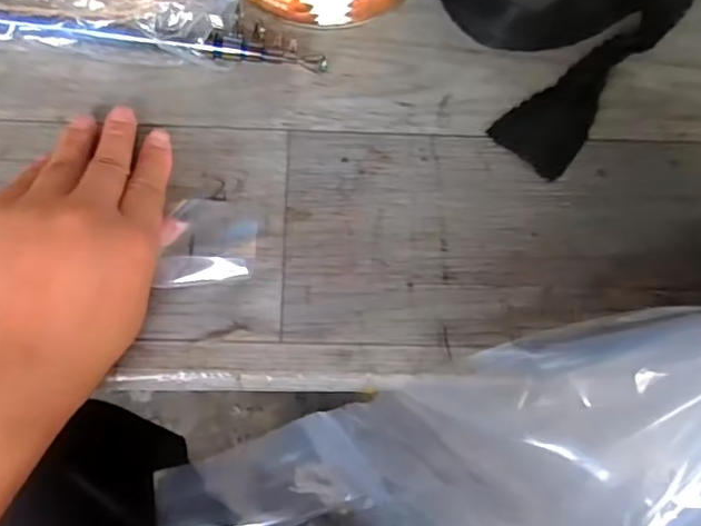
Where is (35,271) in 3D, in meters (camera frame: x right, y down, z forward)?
(-0.121, 0.003, 0.235)

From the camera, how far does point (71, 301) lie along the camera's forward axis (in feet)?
0.780

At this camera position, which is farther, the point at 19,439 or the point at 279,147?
the point at 279,147

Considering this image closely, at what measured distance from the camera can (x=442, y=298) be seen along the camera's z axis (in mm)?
307

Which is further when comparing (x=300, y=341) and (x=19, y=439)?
(x=300, y=341)

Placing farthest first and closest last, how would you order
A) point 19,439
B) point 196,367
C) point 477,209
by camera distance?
point 477,209, point 196,367, point 19,439

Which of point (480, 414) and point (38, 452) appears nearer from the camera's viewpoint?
point (38, 452)

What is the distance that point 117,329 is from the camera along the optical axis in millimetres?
253

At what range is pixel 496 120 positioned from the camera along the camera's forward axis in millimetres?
345

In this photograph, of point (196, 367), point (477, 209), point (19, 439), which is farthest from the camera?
point (477, 209)

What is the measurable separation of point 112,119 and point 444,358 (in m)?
0.204

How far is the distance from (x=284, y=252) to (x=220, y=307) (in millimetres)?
41

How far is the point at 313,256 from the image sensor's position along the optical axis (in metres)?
0.309

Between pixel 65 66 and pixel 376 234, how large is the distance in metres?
0.198

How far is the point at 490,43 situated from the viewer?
0.365 metres

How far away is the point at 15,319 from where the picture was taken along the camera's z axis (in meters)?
0.228

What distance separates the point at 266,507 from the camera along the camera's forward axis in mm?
445

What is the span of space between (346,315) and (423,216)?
67 millimetres

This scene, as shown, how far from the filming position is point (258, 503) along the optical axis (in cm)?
45.0

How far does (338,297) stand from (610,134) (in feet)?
0.585

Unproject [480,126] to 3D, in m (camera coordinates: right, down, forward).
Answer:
(0.071, -0.075, 0.343)

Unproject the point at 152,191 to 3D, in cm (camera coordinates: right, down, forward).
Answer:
(-9.4, -3.4, 29.2)

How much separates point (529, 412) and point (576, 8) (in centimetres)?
23.5
